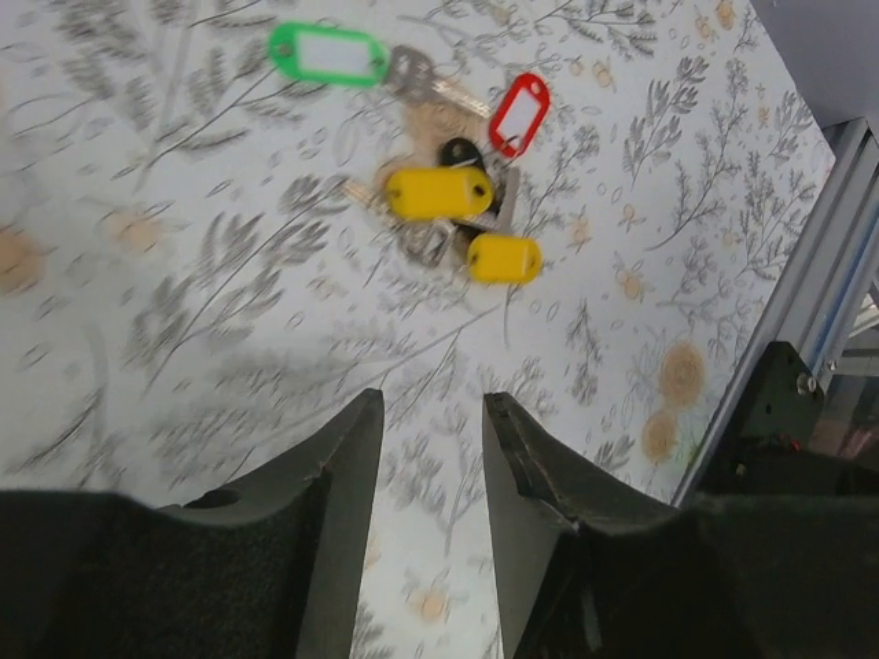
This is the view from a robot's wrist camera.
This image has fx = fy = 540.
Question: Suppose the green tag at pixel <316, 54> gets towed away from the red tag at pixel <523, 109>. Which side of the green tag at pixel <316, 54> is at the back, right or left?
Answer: right

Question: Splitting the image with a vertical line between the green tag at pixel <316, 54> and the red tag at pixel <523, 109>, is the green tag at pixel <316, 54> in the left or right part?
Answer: left

